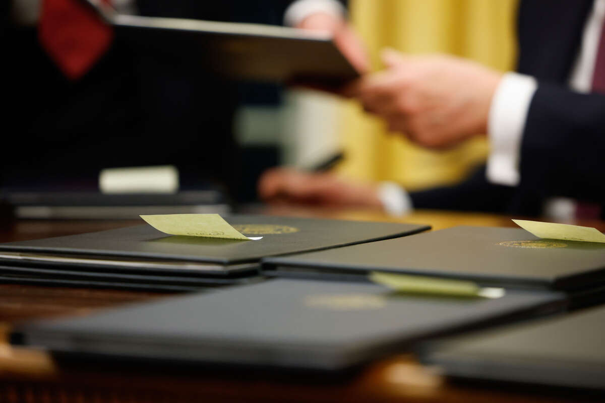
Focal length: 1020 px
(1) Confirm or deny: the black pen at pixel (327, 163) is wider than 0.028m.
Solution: no
